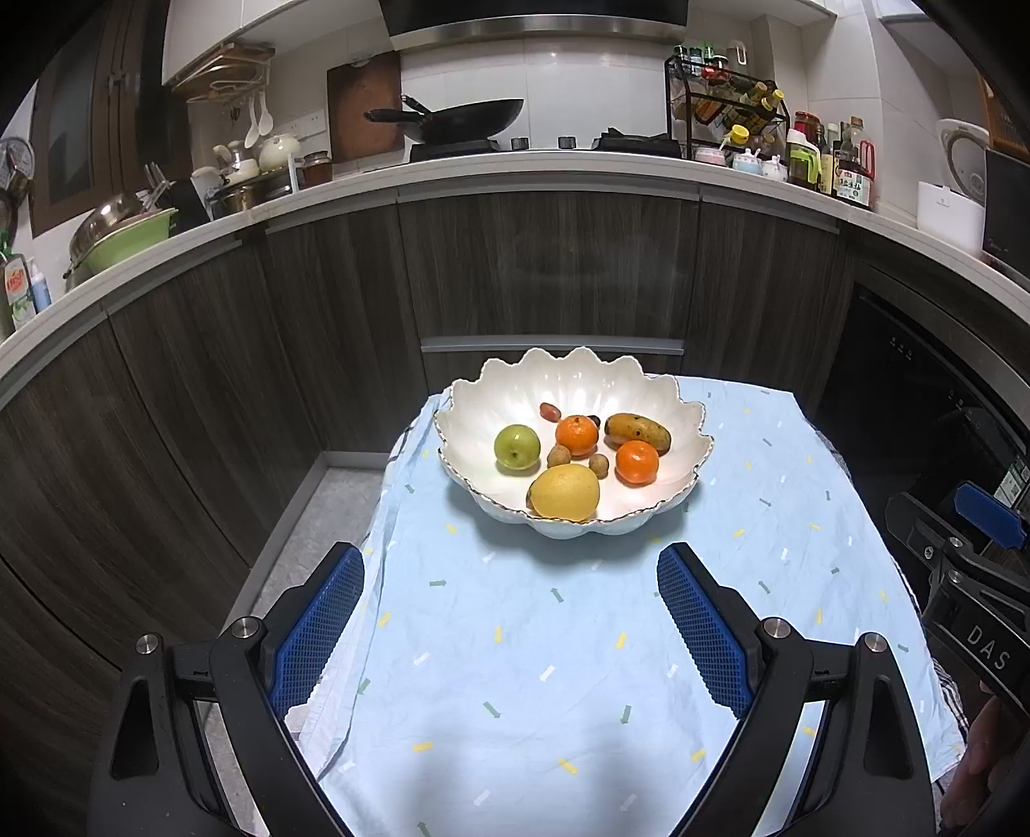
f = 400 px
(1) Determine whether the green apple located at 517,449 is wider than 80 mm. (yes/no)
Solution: No
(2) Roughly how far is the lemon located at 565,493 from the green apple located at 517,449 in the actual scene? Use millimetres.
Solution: 83
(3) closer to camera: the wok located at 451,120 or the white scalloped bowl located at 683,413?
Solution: white scalloped bowl
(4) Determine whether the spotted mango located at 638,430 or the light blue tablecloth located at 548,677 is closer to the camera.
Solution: light blue tablecloth
